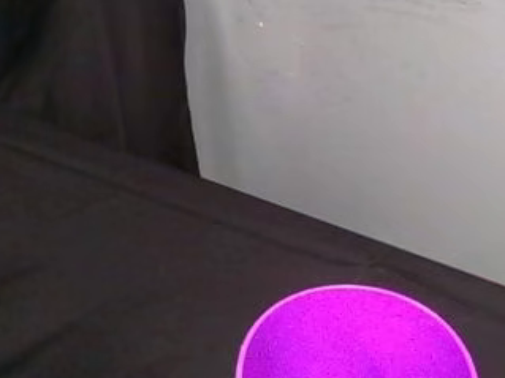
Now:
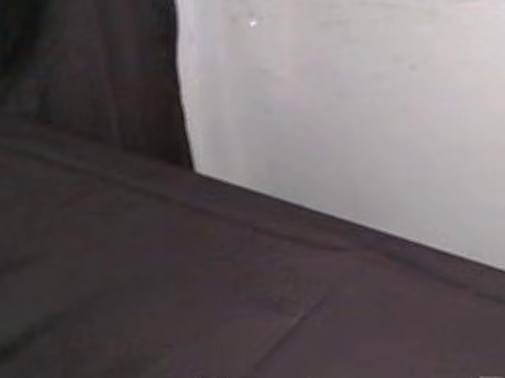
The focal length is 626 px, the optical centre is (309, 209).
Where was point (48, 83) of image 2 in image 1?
[54, 80]
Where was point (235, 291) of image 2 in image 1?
[244, 306]
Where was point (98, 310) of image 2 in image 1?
[107, 323]
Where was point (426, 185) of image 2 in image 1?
[432, 192]
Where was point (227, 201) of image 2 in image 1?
[235, 210]
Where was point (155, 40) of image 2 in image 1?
[163, 40]
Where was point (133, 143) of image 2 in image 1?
[138, 142]
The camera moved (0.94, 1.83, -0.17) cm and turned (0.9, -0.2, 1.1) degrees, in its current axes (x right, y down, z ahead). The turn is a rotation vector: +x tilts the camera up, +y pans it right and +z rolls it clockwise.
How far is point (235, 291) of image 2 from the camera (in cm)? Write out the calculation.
In image 1: (244, 306)
Lens distortion: small
Without the rotation = (244, 306) rotated by (-0.9, 0.2, -1.1) degrees = (248, 317)
Parallax in y = 317 − 291 = 26 px
Pixels from centre = 317 − 209 = 108 px
Depth = (focal length × move down − pixels from centre × move ahead) ÷ parallax = (626 × 1.83 − 108 × (-0.17)) ÷ 26 = (1145.58 − (-18.36)) ÷ 26 = 1163.94 ÷ 26 = 44.8 cm
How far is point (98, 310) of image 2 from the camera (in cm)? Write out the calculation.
In image 1: (107, 323)
Lens distortion: small
Without the rotation = (107, 323) rotated by (-0.9, 0.2, -1.1) degrees = (111, 337)
Parallax in y = 337 − 310 = 27 px
Pixels from centre = 337 − 209 = 128 px
Depth = (focal length × move down − pixels from centre × move ahead) ÷ parallax = (626 × 1.83 − 128 × (-0.17)) ÷ 27 = (1145.58 − (-21.76)) ÷ 27 = 1167.34 ÷ 27 = 43.2 cm
